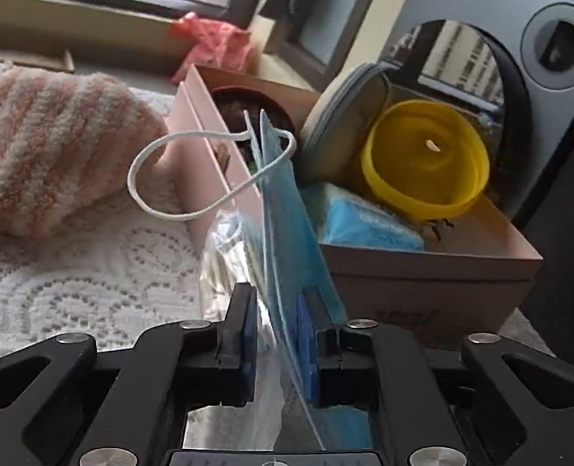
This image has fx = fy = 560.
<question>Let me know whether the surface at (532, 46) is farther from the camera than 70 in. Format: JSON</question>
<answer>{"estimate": false}</answer>
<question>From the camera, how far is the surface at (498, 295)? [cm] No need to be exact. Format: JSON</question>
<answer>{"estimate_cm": 32}</answer>
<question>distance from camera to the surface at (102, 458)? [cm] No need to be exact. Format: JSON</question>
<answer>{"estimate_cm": 6}</answer>
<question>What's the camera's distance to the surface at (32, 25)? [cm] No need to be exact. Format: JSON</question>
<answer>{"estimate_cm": 160}</answer>
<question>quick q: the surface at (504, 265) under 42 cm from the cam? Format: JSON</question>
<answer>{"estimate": true}</answer>
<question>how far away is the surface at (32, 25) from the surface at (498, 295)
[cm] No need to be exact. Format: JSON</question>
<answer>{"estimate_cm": 174}</answer>
